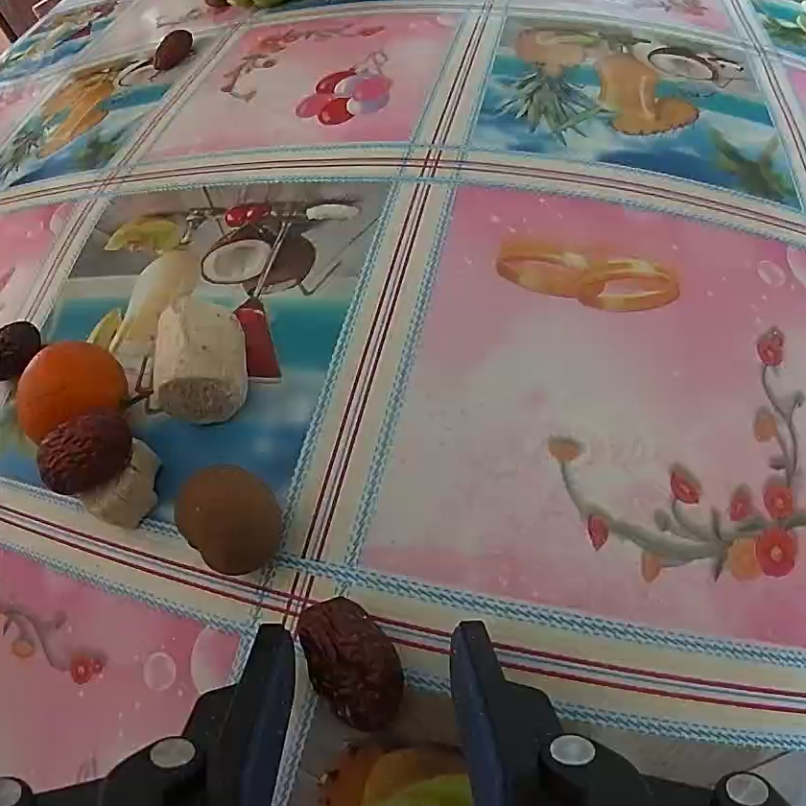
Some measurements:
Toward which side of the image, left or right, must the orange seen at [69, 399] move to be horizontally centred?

right

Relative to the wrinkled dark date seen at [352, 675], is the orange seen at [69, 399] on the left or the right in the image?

left

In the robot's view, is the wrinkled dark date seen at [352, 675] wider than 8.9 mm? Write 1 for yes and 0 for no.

1

